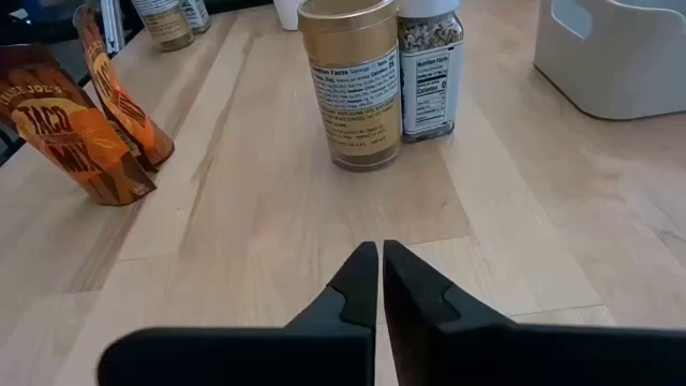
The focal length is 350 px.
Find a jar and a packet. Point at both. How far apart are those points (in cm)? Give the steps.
Jar: pixel (348, 28), depth: about 18.8 cm
Packet: pixel (50, 113), depth: about 21.8 cm
Difference in the image plane: about 19.2 cm
Depth difference = 21.8 - 18.8 = 3.0 cm
Total distance = sqrt(difference in the image plane^2 + depth difference^2) = sqrt(19.2^2 + 3.0^2) = 19.4 cm
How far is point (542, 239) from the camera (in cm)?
19.7
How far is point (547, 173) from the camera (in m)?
0.233
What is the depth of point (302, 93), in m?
0.361
